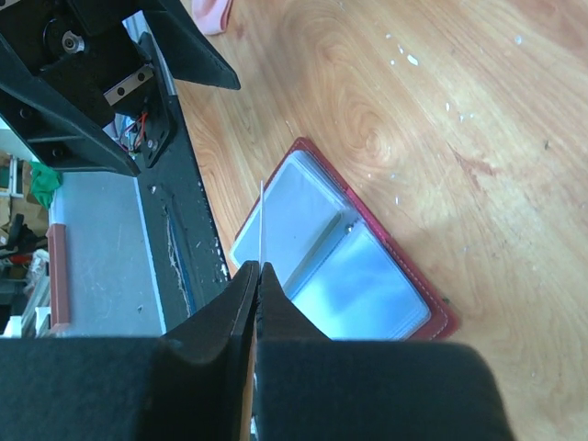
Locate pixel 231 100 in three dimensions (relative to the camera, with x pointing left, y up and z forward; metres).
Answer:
(0.057, 0.110, 0.359)

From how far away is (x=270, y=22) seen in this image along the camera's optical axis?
328 mm

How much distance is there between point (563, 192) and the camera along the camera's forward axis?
16.6cm

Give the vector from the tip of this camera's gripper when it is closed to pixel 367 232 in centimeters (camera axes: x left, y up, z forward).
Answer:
(-5.4, 1.2, 7.6)

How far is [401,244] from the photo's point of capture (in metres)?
0.217

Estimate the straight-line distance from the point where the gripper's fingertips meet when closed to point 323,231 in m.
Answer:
0.099

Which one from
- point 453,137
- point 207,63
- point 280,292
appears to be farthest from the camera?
point 207,63

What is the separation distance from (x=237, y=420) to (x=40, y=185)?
1.012 m

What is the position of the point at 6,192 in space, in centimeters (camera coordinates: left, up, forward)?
(293.4, 28.7, 386.0)

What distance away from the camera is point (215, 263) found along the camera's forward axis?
35.2cm

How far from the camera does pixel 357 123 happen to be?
0.248m

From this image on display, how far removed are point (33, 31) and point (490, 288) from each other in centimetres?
28.9

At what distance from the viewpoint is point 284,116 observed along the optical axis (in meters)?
0.302

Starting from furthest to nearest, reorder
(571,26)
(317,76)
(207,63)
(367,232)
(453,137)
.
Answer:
(317,76) → (207,63) → (367,232) → (453,137) → (571,26)

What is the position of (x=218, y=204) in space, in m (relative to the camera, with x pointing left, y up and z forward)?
(0.069, 0.015, 0.358)

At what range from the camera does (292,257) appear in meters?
0.256

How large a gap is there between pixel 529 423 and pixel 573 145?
0.115 meters

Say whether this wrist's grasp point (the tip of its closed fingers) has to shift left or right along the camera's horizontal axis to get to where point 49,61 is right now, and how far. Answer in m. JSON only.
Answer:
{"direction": "left", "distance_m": 0.141}

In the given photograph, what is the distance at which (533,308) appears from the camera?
17.0cm

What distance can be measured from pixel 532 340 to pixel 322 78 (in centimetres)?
20.0

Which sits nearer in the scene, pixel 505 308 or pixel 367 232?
pixel 505 308

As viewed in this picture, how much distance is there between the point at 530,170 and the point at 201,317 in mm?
157

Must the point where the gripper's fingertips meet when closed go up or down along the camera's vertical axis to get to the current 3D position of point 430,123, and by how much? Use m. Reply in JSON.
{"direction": "up", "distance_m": 0.070}

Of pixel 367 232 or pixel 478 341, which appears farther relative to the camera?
pixel 367 232

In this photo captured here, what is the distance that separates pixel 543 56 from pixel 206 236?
28.4 cm

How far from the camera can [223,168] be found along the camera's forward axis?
35.8cm

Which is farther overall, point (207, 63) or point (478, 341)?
point (207, 63)
